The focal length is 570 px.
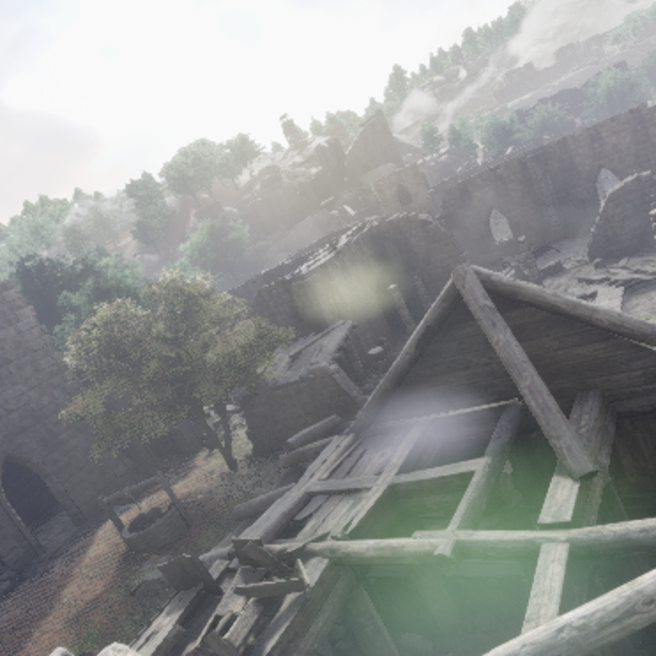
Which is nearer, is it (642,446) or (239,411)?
(642,446)

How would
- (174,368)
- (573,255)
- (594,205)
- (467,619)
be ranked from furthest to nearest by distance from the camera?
(594,205) > (573,255) > (174,368) > (467,619)

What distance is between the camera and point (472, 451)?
1292cm

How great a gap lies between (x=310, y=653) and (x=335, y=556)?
1.60m

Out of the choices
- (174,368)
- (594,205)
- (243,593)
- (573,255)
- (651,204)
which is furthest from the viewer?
(594,205)

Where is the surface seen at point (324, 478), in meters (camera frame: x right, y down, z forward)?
(-0.02, 3.44, 12.77)

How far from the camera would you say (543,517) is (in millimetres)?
8038

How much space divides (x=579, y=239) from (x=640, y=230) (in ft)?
27.3

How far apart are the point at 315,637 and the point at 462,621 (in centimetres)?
480

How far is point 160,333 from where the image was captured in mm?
17877

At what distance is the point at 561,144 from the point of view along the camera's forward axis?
130 feet

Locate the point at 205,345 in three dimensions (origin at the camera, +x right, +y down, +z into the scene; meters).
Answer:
(-3.85, 0.63, 18.83)

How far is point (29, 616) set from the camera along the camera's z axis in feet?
54.9

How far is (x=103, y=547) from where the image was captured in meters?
19.3

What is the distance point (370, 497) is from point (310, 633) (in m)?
2.92

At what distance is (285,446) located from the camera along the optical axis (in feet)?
52.4

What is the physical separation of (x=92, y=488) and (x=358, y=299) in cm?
1751

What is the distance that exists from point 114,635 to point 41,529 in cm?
1295

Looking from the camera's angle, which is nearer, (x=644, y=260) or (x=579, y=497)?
(x=579, y=497)

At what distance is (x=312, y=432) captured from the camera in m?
16.6

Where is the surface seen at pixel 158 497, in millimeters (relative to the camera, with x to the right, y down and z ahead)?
(-6060, 6235, 21063)

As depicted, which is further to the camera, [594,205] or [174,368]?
[594,205]

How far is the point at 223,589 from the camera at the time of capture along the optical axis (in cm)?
1034
